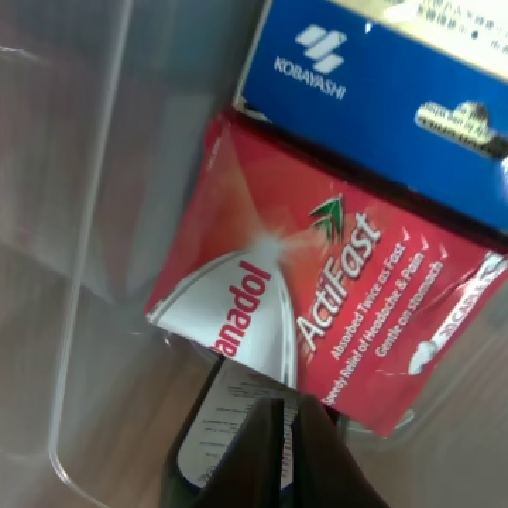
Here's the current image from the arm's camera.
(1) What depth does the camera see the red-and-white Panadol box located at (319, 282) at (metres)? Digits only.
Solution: 0.117
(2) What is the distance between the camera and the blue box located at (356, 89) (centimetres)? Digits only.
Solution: 10.1
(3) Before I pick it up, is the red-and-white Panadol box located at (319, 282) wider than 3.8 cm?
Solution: yes
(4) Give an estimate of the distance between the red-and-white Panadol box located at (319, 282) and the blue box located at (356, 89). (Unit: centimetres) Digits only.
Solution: 4.7
